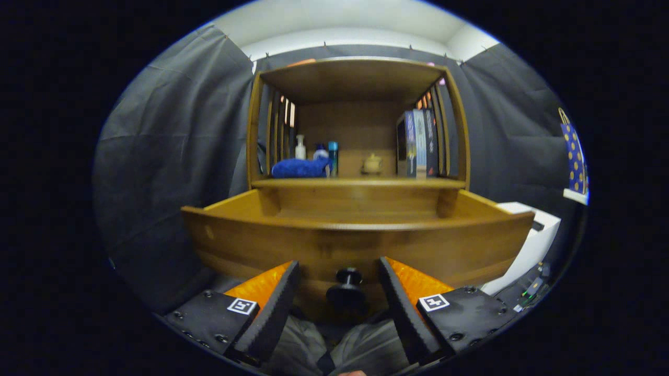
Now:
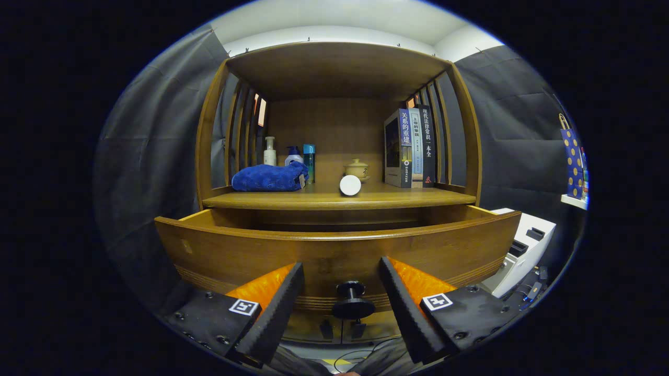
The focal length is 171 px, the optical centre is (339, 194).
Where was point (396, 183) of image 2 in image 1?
[404, 173]
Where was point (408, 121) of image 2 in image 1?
[413, 122]
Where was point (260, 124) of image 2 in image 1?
[291, 125]
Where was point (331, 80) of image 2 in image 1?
[348, 87]
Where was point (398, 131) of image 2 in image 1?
[405, 130]
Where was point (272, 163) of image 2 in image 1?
[302, 157]
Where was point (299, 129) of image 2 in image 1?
[324, 128]
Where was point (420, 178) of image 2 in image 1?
[424, 170]
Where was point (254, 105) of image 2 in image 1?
[285, 109]
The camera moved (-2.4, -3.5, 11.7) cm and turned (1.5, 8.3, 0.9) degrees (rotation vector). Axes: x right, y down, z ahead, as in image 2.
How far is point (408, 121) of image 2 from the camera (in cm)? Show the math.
Match in image 1: (413, 122)
Lens distortion: too large to triangulate
Estimated depth ≈ 41.1 cm
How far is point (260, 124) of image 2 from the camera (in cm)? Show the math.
Match in image 1: (291, 125)
Lens distortion: too large to triangulate
Estimated depth ≈ 53.1 cm
